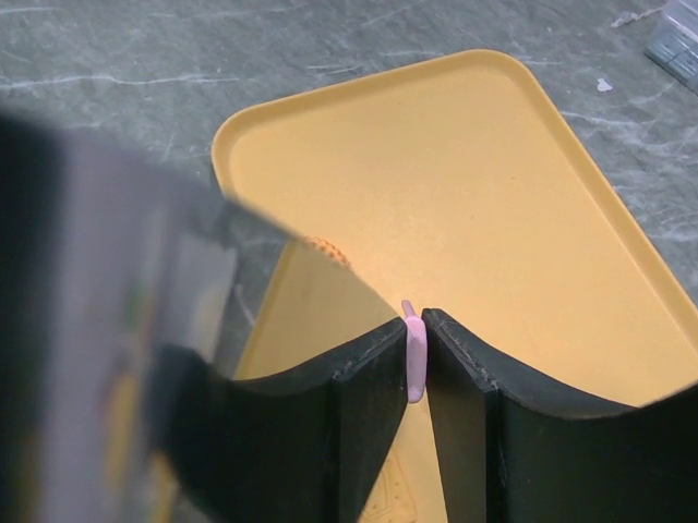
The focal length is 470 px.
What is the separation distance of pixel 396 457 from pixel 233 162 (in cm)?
19.7

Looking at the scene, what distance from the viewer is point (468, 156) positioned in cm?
30.4

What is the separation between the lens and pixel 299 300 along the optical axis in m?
0.260

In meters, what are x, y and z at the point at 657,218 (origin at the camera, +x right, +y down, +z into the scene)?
(0.191, -0.027, 0.291)

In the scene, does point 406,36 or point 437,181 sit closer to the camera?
point 437,181

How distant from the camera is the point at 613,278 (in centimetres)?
26.9

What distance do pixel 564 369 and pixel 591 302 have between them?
4.4cm

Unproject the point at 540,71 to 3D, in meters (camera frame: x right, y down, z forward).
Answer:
(0.139, -0.138, 0.342)

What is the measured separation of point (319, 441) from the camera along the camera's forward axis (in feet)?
0.229

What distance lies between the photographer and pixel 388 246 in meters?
0.277

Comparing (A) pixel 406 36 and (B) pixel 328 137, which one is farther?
(A) pixel 406 36

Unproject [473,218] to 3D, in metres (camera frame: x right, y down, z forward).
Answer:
(0.075, -0.026, 0.285)

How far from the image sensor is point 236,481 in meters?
0.052

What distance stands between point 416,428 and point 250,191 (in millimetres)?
167

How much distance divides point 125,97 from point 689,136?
0.388m

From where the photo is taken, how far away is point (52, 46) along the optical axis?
0.346 metres

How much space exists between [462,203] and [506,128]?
0.224 ft

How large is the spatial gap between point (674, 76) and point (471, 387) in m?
0.370

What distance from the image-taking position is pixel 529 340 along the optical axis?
0.254m

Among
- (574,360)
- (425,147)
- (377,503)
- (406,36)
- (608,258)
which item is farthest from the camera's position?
(406,36)

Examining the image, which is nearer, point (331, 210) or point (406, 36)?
point (331, 210)

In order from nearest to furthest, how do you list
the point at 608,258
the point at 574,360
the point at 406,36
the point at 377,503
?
the point at 377,503 → the point at 574,360 → the point at 608,258 → the point at 406,36

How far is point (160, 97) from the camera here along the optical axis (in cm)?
32.6
